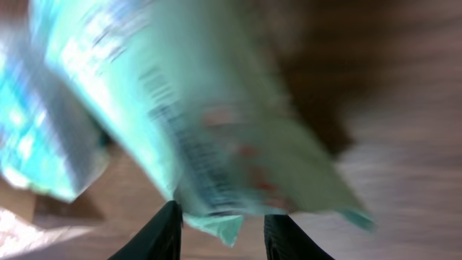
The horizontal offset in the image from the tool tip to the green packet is 2.0 cm left.
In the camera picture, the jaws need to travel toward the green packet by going up.
